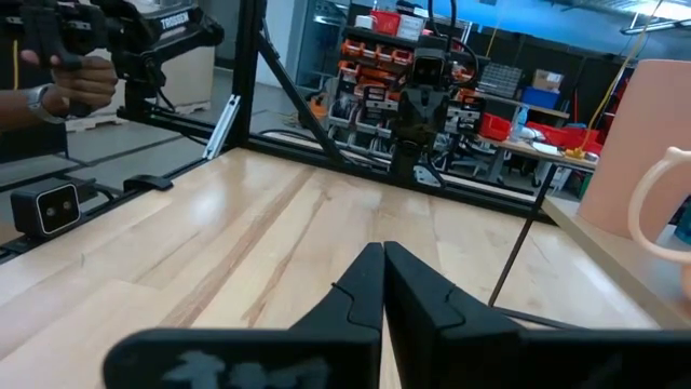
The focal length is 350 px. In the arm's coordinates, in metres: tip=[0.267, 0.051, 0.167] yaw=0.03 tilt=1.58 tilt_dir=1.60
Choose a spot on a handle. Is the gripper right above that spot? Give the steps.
Handle: pixel (673, 160)
Spot straight below the gripper: below the picture
Gap right in the picture ≈ 0.153 m
Gap up in the picture ≈ 0.077 m
Picture right, in the arm's axes = (cos(yaw), sin(yaw)) = (cos(0.03), sin(0.03)) = (1.000, 0.030)
Picture up, in the arm's axes = (-sin(yaw), cos(yaw)) = (-0.030, 1.000)
Move = gap right × picture right + gap up × picture up = 0.153 × (1.000, 0.030) + 0.077 × (-0.030, 1.000) = (0.151, 0.082) m
New position = tip + move = (0.267, 0.051) + (0.151, 0.082) = (0.418, 0.133) m
Length of the move = √(0.151² + 0.082²) = 0.172 m
Lined up (within 0.02 m)? 0.172 ≥ 0.02, so no
